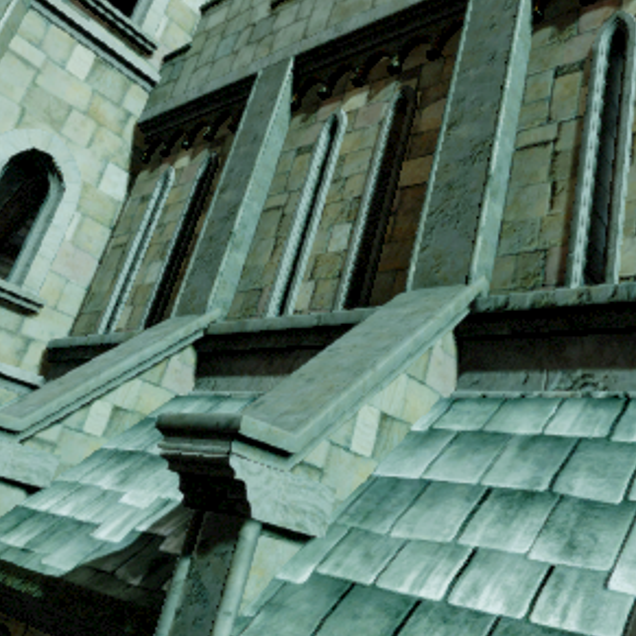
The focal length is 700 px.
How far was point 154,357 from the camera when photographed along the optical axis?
690 centimetres

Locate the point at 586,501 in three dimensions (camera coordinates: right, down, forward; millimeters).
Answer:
(1299, 878, 3267)

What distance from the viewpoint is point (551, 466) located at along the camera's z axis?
3609mm

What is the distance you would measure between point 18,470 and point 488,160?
14.7ft

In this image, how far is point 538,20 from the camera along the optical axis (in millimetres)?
5947

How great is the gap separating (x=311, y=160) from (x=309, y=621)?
519 cm

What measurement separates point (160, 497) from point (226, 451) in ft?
6.27

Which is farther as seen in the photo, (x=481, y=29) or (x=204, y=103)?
(x=204, y=103)

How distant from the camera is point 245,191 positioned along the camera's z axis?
7736 millimetres

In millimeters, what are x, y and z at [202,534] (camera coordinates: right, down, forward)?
(-580, 1125, 3861)

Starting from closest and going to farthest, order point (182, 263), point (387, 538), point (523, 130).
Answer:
1. point (387, 538)
2. point (523, 130)
3. point (182, 263)

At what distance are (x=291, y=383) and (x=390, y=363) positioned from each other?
2.09 ft

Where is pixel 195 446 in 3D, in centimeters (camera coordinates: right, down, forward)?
(-59, 64, 367)

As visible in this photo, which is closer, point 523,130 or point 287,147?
point 523,130

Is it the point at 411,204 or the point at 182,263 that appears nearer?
the point at 411,204

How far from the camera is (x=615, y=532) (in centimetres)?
300

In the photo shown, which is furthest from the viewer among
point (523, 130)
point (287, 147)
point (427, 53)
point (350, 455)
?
point (287, 147)

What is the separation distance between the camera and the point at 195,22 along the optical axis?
1178 cm

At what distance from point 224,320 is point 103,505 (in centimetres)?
249

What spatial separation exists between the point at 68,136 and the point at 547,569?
30.2 ft

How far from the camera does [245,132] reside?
8.35 metres

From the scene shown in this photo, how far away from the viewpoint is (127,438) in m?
6.54

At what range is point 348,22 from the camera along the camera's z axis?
7.76m
